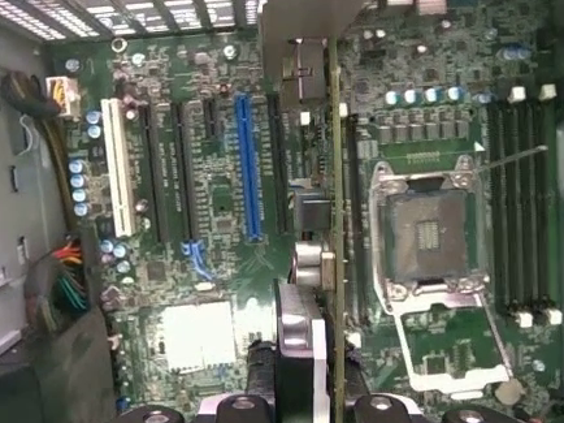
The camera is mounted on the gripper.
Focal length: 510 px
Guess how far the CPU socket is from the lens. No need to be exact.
0.34 m.
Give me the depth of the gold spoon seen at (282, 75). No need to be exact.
Not in this picture.
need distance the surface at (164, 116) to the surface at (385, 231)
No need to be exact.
0.16 m.
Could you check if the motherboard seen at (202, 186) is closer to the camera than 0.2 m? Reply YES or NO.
NO.
